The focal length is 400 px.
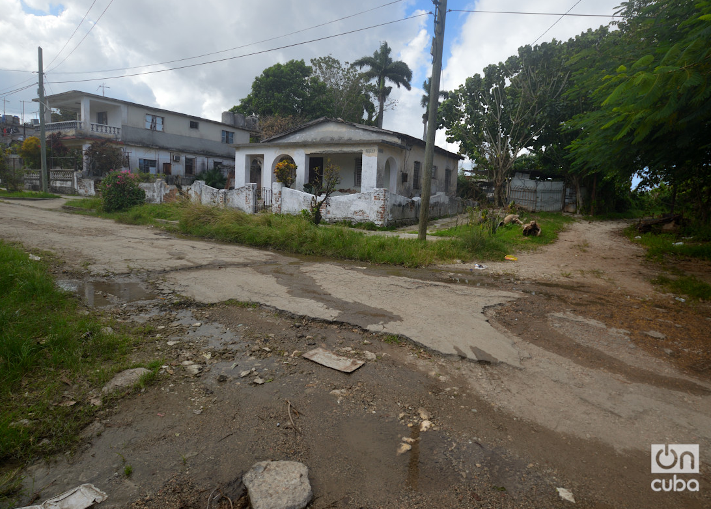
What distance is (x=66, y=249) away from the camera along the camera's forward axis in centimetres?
781

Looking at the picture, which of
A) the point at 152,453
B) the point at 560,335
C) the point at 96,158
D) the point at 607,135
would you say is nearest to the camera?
the point at 152,453

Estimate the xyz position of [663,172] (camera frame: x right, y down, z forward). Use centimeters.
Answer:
(783, -209, 1035)

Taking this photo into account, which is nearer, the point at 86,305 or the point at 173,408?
the point at 173,408

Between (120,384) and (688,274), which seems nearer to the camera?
(120,384)

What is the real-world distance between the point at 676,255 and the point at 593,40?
485 inches

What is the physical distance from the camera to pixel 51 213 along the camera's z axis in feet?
48.1

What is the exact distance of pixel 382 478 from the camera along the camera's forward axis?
220 centimetres

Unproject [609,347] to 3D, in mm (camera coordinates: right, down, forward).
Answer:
(2464, 902, 3949)

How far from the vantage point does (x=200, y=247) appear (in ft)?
30.5

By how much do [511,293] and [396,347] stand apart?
293 centimetres

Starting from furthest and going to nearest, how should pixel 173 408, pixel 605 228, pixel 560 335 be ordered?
pixel 605 228, pixel 560 335, pixel 173 408

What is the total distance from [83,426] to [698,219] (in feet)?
52.9

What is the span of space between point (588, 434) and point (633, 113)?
4.54 meters

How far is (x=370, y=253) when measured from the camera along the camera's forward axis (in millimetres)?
8769

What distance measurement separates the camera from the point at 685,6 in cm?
591

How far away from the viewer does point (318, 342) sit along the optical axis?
3.90 m

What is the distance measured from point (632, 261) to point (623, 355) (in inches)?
248

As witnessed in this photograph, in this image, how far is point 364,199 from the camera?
1379cm

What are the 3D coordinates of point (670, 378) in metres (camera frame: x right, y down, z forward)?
(2.59, 1.02, 3.36)

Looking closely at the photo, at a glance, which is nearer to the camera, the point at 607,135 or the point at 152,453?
the point at 152,453

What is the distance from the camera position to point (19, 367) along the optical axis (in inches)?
122

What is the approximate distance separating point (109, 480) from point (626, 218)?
73.4ft
